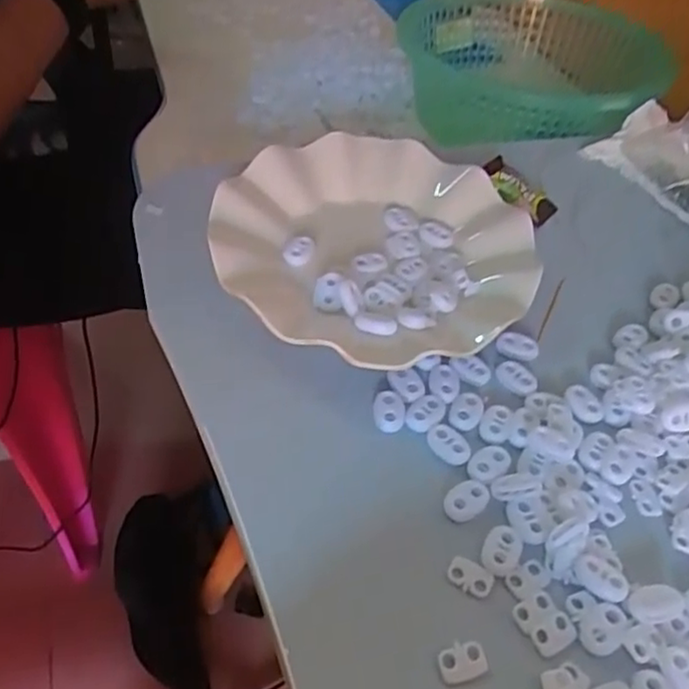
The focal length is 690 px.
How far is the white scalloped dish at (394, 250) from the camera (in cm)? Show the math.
Opposite edges: (210, 254), (538, 254)
Actual size ~ 18.3 cm
Size in the image = 538 - 210 = 328 px
Distance from the camera = focal length * actual size / size in the image = 690 * 18.3 / 328 = 38.5 cm
